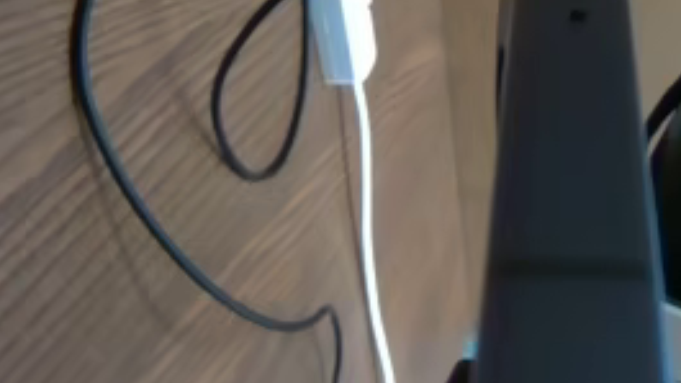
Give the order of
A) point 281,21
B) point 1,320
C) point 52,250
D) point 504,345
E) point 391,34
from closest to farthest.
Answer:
point 504,345, point 1,320, point 52,250, point 281,21, point 391,34

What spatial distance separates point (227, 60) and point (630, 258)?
1.117ft

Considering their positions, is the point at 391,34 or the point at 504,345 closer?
the point at 504,345

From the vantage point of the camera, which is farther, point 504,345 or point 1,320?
point 1,320

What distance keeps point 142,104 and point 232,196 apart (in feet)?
0.310

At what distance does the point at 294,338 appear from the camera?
531 millimetres

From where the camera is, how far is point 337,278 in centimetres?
61.1

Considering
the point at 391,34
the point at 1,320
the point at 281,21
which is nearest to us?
the point at 1,320

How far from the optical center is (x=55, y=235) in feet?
1.054

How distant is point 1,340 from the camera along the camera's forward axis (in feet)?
0.975

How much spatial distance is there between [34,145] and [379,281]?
43.2cm

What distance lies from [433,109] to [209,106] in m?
0.525

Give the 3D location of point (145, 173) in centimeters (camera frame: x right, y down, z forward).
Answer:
(-7.9, -0.8, 37.7)

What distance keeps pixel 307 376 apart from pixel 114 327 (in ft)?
0.722

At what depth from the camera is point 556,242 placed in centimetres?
7.2

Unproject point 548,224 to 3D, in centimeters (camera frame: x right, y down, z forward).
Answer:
(1.9, 0.3, 7.3)

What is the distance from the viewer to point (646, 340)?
64mm

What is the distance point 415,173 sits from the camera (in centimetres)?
84.1

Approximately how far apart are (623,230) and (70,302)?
28.6cm

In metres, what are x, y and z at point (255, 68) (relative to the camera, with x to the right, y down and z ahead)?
(-0.044, -0.069, 0.481)

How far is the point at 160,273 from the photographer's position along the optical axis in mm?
387

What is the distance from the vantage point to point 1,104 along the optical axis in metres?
0.297

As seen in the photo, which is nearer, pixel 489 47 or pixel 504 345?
pixel 504 345
